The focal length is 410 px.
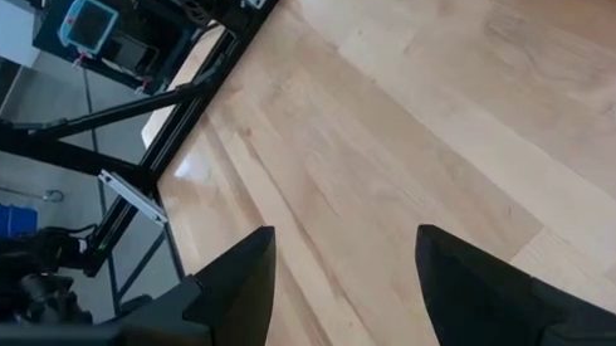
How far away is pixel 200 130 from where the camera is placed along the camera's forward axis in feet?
2.48

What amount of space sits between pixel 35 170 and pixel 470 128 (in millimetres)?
4698

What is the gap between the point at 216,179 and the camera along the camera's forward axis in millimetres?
674

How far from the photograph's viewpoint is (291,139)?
1.882 feet

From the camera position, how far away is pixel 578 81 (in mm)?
344

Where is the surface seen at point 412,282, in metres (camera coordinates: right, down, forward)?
(0.102, 0.106, 0.394)

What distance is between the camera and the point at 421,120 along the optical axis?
438 mm

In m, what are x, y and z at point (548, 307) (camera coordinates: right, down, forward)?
(0.037, 0.021, 0.063)

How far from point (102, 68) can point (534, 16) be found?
9.322 feet

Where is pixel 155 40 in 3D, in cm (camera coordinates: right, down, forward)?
(-104.7, -90.3, 275.4)

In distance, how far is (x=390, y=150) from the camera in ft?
1.49

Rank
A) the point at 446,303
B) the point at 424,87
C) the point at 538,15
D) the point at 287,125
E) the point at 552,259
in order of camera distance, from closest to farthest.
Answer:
the point at 446,303
the point at 552,259
the point at 538,15
the point at 424,87
the point at 287,125

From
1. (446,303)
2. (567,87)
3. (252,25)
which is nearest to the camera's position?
(446,303)

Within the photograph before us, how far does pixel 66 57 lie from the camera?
8.063 feet

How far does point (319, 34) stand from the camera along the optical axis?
23.43 inches

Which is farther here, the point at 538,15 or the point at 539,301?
the point at 538,15

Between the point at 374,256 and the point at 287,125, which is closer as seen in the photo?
the point at 374,256

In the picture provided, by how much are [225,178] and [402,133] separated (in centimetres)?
32.1

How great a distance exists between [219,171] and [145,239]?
0.24 metres

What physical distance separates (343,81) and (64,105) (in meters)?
4.49

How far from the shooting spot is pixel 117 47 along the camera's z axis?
104.37 inches

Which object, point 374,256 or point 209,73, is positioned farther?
point 209,73

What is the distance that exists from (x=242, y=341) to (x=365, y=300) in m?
0.37
